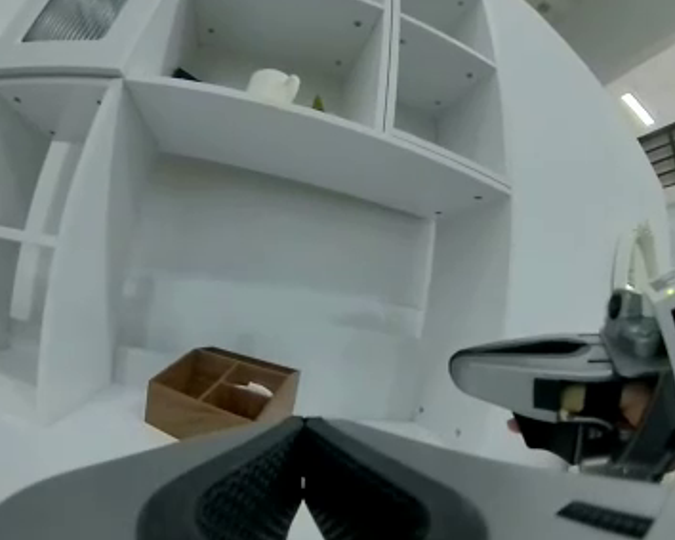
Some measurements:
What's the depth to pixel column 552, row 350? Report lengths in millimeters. about 180 mm
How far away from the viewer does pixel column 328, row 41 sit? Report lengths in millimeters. about 564 mm
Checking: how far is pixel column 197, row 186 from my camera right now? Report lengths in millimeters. about 593 mm
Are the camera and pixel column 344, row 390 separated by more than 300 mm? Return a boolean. true
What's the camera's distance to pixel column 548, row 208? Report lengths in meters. about 0.819 m
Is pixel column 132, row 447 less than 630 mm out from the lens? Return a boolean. true
